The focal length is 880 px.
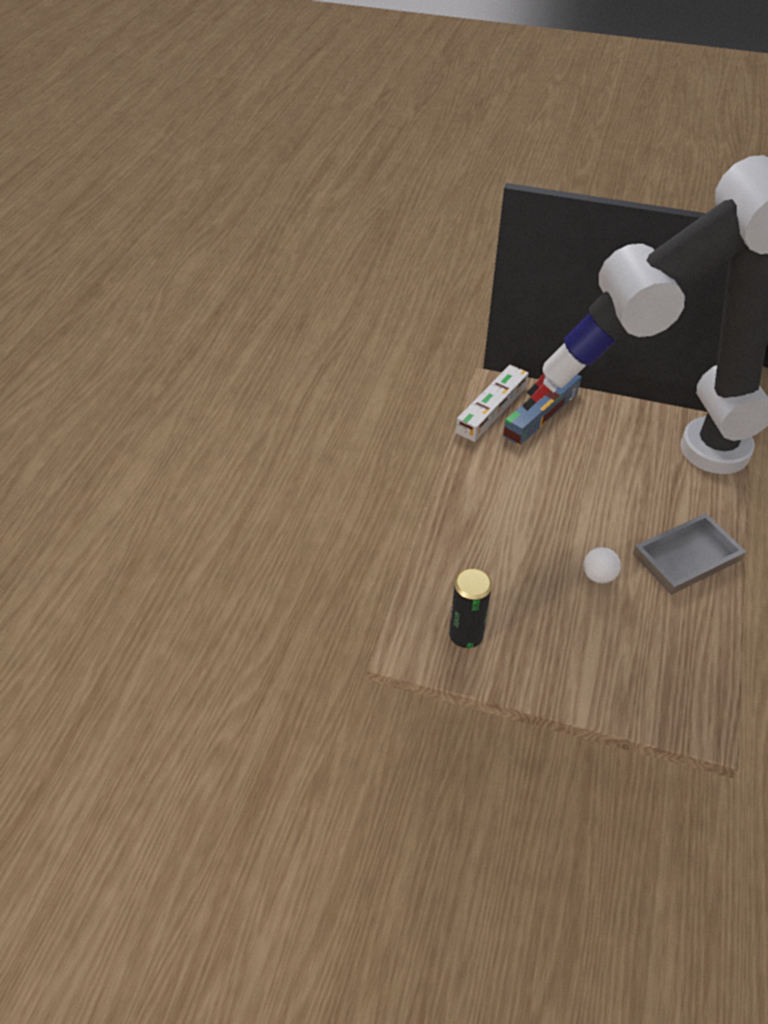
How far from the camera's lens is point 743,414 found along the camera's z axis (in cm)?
146.3

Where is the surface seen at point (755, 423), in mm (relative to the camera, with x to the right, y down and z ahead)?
(630, -150, 1485)

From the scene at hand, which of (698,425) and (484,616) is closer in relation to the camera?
(484,616)

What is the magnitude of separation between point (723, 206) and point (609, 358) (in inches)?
25.03

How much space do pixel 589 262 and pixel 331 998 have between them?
5.018 feet

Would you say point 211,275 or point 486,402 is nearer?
point 486,402

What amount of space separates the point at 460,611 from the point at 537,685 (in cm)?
16.1

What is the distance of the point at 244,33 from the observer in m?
5.010

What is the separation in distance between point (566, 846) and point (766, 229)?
4.424 feet

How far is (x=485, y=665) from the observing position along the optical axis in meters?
1.296

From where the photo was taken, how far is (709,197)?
3.811 meters

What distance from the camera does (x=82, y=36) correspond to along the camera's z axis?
4.966 metres

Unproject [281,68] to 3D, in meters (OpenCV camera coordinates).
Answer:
(-0.549, -2.374, 4.690)

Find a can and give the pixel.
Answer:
(469,608)

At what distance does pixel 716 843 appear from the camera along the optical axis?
1.937 metres

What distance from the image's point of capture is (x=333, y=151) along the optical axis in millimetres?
4071

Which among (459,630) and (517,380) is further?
(517,380)

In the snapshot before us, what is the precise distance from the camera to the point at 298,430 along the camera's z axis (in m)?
2.814
